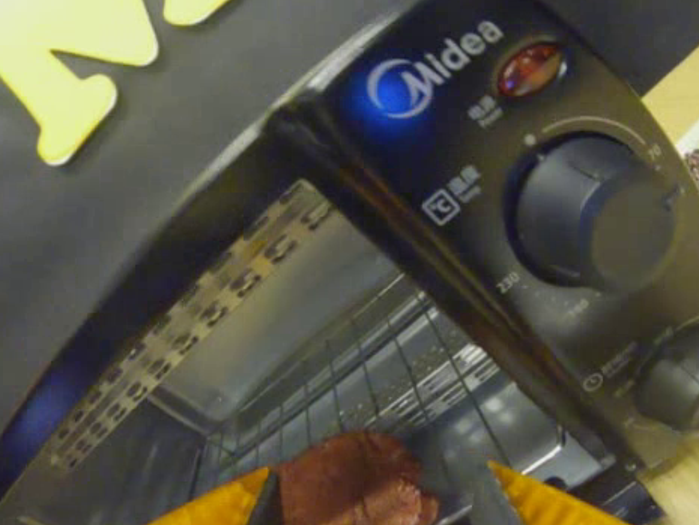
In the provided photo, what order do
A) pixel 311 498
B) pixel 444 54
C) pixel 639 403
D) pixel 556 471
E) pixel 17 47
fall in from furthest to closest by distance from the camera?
pixel 17 47
pixel 311 498
pixel 556 471
pixel 639 403
pixel 444 54

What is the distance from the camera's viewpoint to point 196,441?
353 millimetres

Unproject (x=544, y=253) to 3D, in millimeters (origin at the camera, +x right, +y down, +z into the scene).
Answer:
(39, -2, 91)

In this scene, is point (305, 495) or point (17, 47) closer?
point (305, 495)

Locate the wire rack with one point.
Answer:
(364, 369)

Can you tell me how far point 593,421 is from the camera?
0.11 metres

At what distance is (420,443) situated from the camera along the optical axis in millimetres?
197

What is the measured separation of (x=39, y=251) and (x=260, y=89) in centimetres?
31.7

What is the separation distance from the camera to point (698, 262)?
9.7 centimetres

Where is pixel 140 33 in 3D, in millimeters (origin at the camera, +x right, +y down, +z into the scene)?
(-226, -281, 426)

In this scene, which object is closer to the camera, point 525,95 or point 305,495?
point 525,95

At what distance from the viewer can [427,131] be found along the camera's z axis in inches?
3.35

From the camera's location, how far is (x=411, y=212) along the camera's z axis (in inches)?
3.55

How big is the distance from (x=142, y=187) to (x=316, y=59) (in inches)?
9.03

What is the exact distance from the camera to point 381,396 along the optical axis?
0.24 m

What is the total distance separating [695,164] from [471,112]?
263 millimetres

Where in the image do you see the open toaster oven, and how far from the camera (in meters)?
(453, 232), 0.092 meters

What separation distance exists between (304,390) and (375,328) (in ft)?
0.22

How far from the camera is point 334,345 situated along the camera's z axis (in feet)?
1.06
